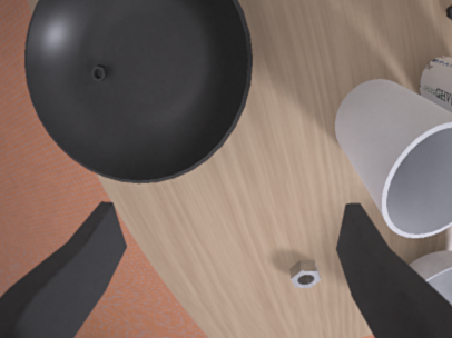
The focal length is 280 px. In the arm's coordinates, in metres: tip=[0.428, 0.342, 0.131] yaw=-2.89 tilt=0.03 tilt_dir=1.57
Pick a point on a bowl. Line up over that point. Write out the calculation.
Bowl: pixel (148, 56)
Where the gripper would land: (242, 110)
Error right in the picture ≈ -0.076 m
Error up in the picture ≈ 0.050 m
Picture right, in the arm's axes = (cos(yaw), sin(yaw)) = (cos(-2.89), sin(-2.89)) = (-0.969, -0.249)
Picture up, in the arm's axes = (-sin(yaw), cos(yaw)) = (0.249, -0.969)
Move = error right × picture right + error up × picture up = -0.076 × (-0.969, -0.249) + 0.050 × (0.249, -0.969) = (0.086, -0.030) m
New position = tip + move = (0.428, 0.342) + (0.086, -0.030) = (0.514, 0.312) m
Length of the move = √(0.086² + (-0.030)²) = 0.091 m
Lined up before moving (within 0.02 m)? 0.091 ≥ 0.02, so no
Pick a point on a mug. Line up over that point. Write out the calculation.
Mug: pixel (429, 169)
Where the gripper would land: (242, 110)
Error right in the picture ≈ 0.154 m
Error up in the picture ≈ -0.029 m
Picture right, in the arm's axes = (cos(yaw), sin(yaw)) = (cos(-2.89), sin(-2.89)) = (-0.969, -0.249)
Picture up, in the arm's axes = (-sin(yaw), cos(yaw)) = (0.249, -0.969)
Move = error right × picture right + error up × picture up = 0.154 × (-0.969, -0.249) + (-0.029) × (0.249, -0.969) = (-0.156, -0.010) m
New position = tip + move = (0.428, 0.342) + (-0.156, -0.010) = (0.272, 0.332) m
Length of the move = √((-0.156)² + (-0.010)²) = 0.156 m
Lined up before moving (within 0.02 m)? 0.156 ≥ 0.02, so no
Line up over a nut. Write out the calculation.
Nut: pixel (304, 269)
Where the gripper would land: (242, 110)
Error right in the picture ≈ 0.067 m
Error up in the picture ≈ -0.180 m
Picture right, in the arm's axes = (cos(yaw), sin(yaw)) = (cos(-2.89), sin(-2.89)) = (-0.969, -0.249)
Picture up, in the arm's axes = (-sin(yaw), cos(yaw)) = (0.249, -0.969)
Move = error right × picture right + error up × picture up = 0.067 × (-0.969, -0.249) + (-0.180) × (0.249, -0.969) = (-0.110, 0.158) m
New position = tip + move = (0.428, 0.342) + (-0.110, 0.158) = (0.318, 0.500) m
Length of the move = √((-0.110)² + 0.158²) = 0.193 m
Lined up before moving (within 0.02 m)? 0.193 ≥ 0.02, so no
